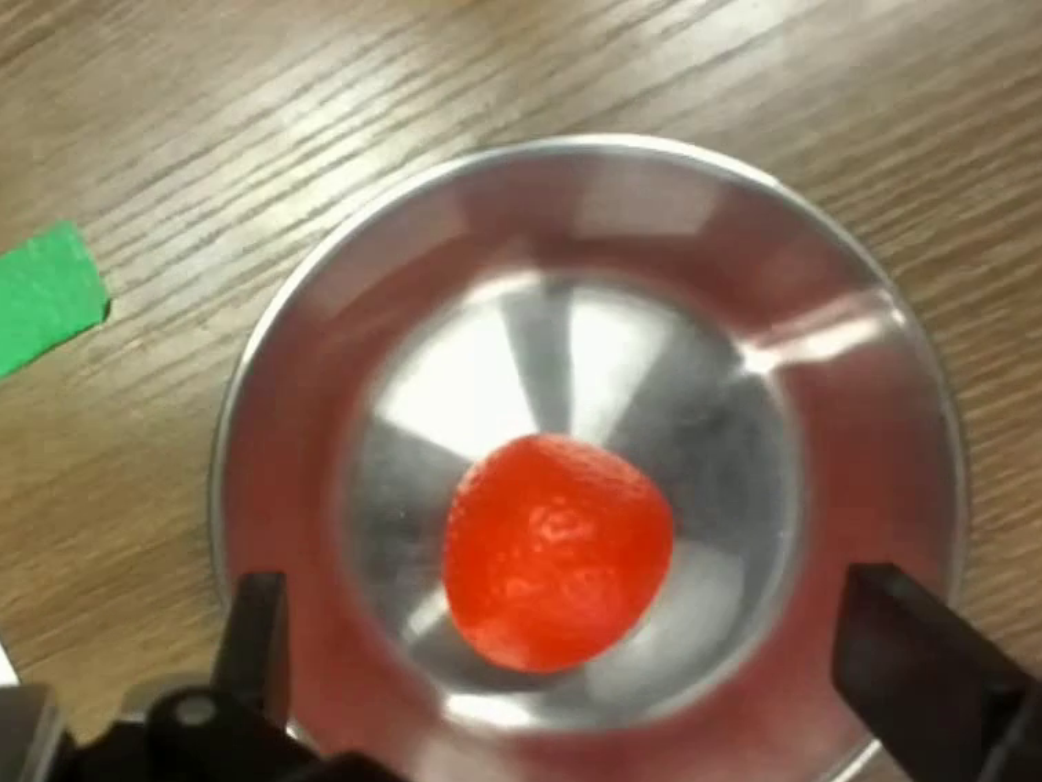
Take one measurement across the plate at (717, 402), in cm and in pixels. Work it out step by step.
Actual size ≈ 14.7 cm
Opposite edges: (209, 498), (964, 471)
Size in the image = √((964 − 209)² + (498 − 471)²) = 755 px
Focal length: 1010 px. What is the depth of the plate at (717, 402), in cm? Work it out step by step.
Depth = focal length × actual size ÷ size in the image = 1010 × 14.7 ÷ 755 = 19.7 cm
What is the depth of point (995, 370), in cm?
20.2
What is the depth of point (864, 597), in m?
0.153
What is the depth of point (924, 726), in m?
0.137
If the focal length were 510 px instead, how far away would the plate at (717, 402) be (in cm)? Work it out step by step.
Depth = focal length × actual size ÷ size in the image = 510 × 14.7 ÷ 755 = 9.9 cm
